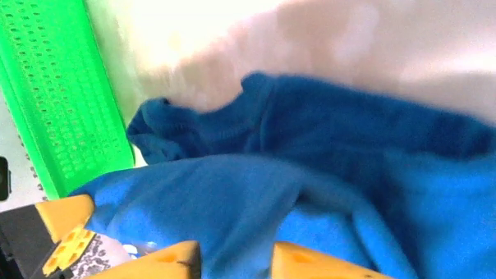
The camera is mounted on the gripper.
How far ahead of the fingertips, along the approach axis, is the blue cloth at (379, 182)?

Looking down the gripper's axis, the fingertips are behind the blue cloth by 4.0 cm.

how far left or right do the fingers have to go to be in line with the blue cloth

Relative to the jaws, the side-to-side position of the blue cloth is 5.9 cm to the right.

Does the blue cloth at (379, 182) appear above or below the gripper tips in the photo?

In the photo, the blue cloth at (379, 182) is above the gripper tips.

